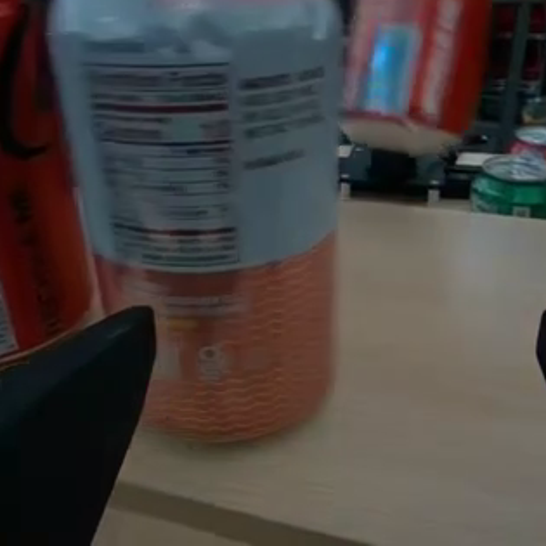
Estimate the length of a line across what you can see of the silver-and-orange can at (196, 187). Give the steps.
Actual size: about 6.0 cm
Endpoints: (78, 187), (335, 187)
Apparent size = 335 - 78 = 257 px
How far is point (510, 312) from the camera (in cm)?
21.8
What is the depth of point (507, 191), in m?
0.409
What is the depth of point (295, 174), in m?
0.123
